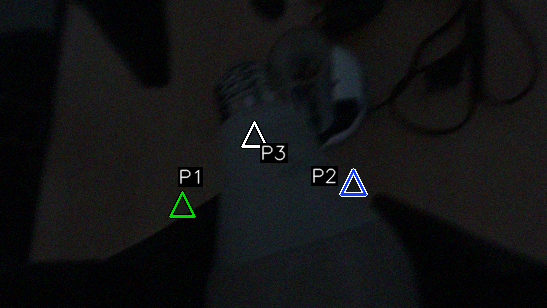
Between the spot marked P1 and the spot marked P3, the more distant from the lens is the spot marked P1.
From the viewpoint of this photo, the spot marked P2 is 0.225 m away.
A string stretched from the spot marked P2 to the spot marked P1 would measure 0.151 m.
